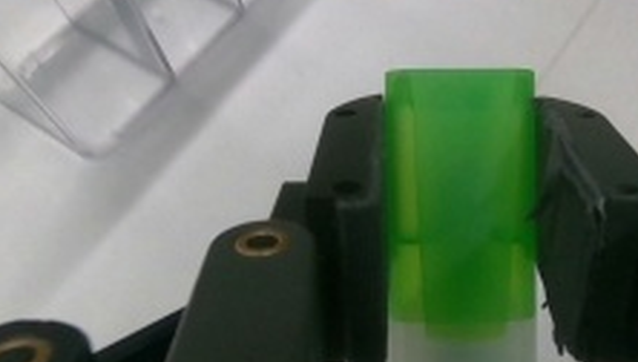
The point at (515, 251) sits 0.087 metres from the camera.
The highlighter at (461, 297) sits 0.086 metres from the camera.
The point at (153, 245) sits 0.222 metres from the camera.
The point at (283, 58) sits 0.256 metres from the camera.
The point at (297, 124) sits 0.239 metres from the camera.
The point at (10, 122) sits 0.260 metres from the camera.
